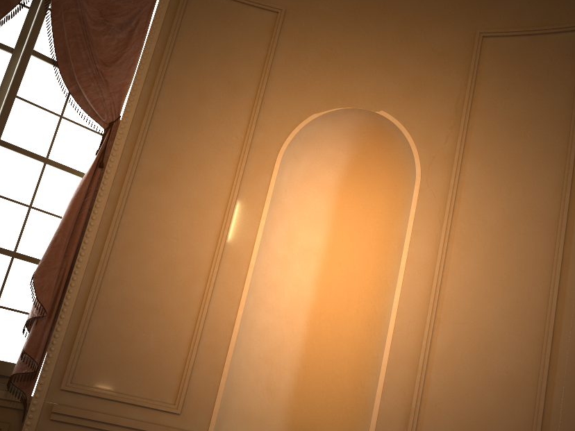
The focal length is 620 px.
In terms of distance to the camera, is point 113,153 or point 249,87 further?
point 249,87

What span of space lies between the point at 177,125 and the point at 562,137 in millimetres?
2411

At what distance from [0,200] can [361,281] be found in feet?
7.61

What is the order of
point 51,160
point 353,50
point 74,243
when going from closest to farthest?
point 74,243 < point 51,160 < point 353,50

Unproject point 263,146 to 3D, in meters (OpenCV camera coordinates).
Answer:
(-0.16, -0.45, 4.14)

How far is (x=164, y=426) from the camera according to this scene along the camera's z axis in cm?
359

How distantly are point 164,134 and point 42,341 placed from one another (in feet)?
4.84

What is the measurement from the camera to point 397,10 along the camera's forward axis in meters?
4.37

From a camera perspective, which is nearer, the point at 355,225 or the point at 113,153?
the point at 113,153

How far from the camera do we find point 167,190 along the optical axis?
13.1 ft

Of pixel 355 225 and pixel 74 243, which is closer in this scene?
pixel 74 243

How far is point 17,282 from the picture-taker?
3821mm

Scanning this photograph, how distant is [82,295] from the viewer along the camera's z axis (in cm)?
374

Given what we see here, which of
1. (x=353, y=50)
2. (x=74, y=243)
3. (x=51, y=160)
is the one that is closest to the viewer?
(x=74, y=243)

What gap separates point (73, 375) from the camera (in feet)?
11.9

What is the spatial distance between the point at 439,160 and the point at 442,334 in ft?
3.67

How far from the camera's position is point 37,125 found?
400cm

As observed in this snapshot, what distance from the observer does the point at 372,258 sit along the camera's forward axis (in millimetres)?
4207

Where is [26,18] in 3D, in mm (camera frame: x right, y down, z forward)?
(-1662, -1251, 4149)

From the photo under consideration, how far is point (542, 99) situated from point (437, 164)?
2.43 ft

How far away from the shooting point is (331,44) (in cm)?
435

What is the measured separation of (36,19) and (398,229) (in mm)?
2655

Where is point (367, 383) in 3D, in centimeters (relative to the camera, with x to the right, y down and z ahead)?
(51, 106, 381)
